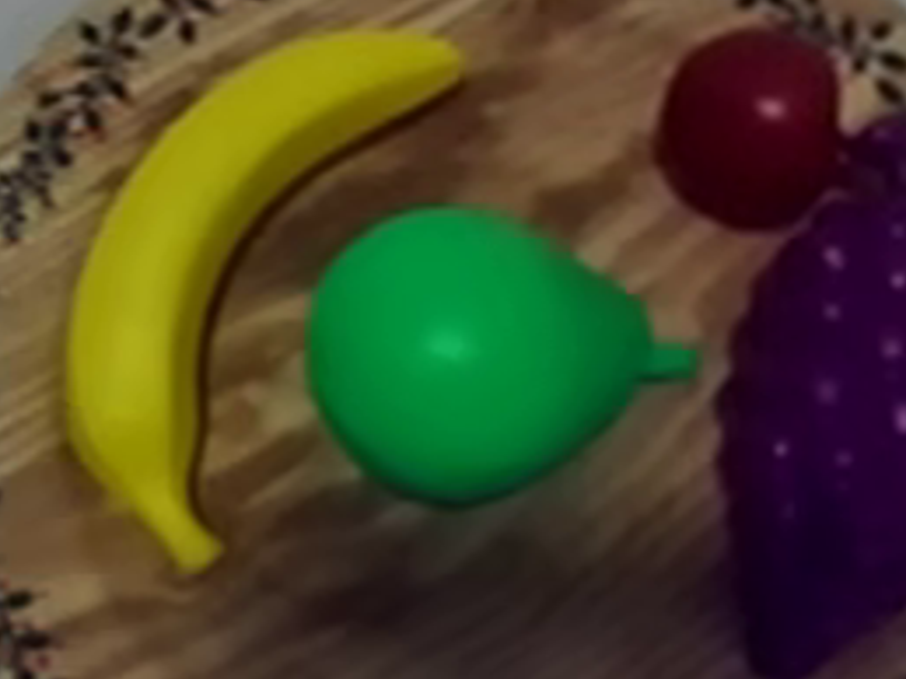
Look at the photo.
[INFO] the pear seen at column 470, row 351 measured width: 0.06m
